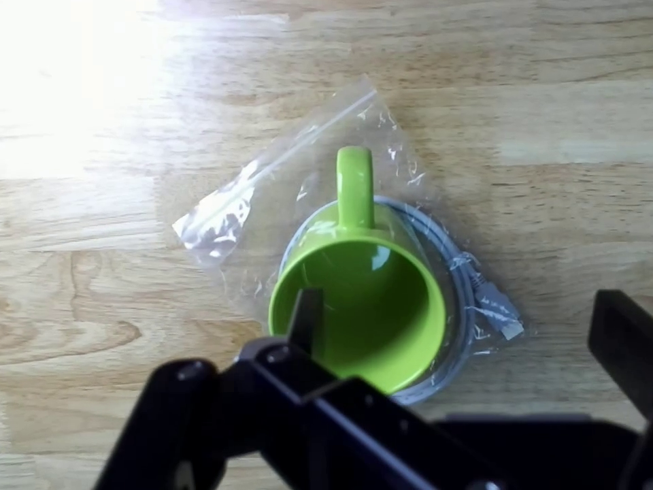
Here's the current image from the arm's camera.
### Which has the lower depth value, the surface at [266, 369] or the surface at [62, 121]?
A) the surface at [266, 369]
B) the surface at [62, 121]
A

### What's the camera depth reading for the cup at [364, 307]?
A) 16.5 cm
B) 32.9 cm
B

### what depth is the surface at [152, 318] at
A) 61.6 cm
B) 103.7 cm
C) 36.6 cm
C

### How far does the surface at [418, 203] lie from the point of view of this shot?
A) 16.1 cm
B) 8.1 cm
C) 32.3 cm
D) 64.6 cm
C

### Measure how far the surface at [60, 191] and the cup at [364, 307] are from each other.
A) 35.7 cm
B) 55.9 cm
C) 22.8 cm
D) 14.6 cm
C

### what depth is the surface at [311, 130] at
A) 70.9 cm
B) 15.2 cm
C) 32.9 cm
C

